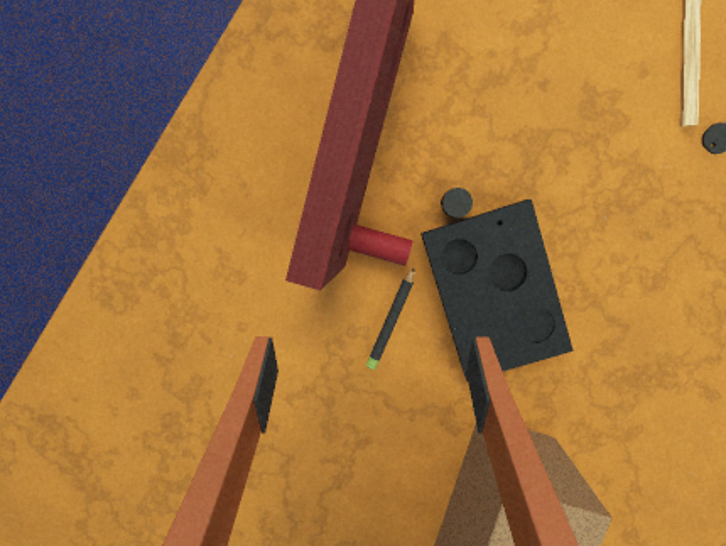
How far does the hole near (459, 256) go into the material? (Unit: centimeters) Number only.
1.1
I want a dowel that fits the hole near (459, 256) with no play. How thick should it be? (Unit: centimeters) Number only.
2.9
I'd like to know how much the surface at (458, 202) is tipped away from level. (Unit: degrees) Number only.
0
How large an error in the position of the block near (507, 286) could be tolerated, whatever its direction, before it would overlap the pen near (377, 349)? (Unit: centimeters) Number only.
1.4
